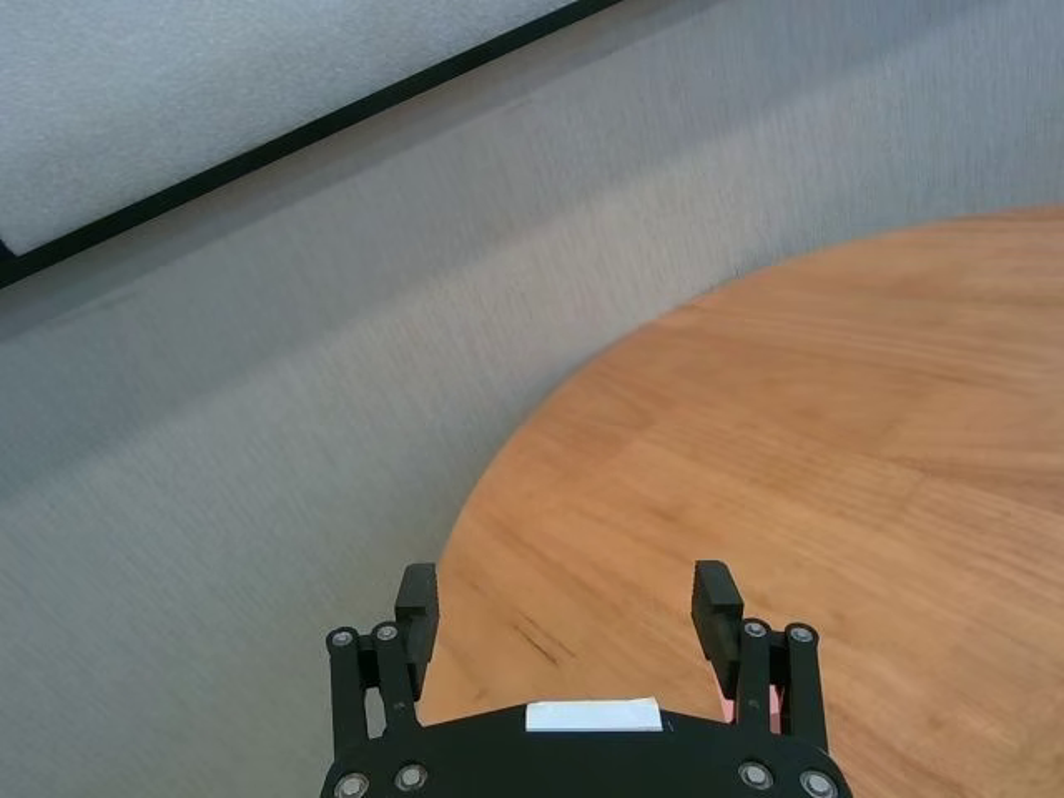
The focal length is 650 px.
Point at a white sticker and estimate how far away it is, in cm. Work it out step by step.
Position in the image: (596, 715)
Edges: (525, 718), (660, 713)
Size in pixels = sqrt((660 - 525)**2 + (718 - 713)**2) = 135 px
Real size ~ 2.2 cm
Depth = focal length * real size / size in pixels = 650 * 2.2 / 135 = 10.6 cm
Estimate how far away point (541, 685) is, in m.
0.307
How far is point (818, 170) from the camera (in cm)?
57.0
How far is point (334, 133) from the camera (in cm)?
42.8
